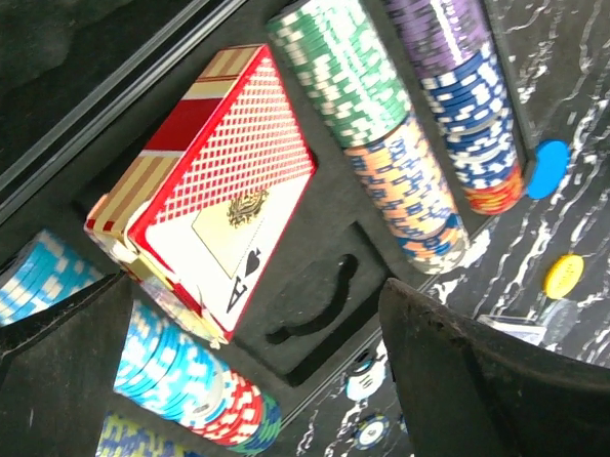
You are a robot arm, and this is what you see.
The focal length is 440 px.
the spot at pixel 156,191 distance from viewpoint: 12.8 cm
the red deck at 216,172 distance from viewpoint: 14.7 cm
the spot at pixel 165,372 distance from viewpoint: 19.3 cm
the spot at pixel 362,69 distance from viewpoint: 18.2 cm
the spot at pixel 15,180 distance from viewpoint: 14.4 cm
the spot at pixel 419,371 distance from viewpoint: 11.0 cm
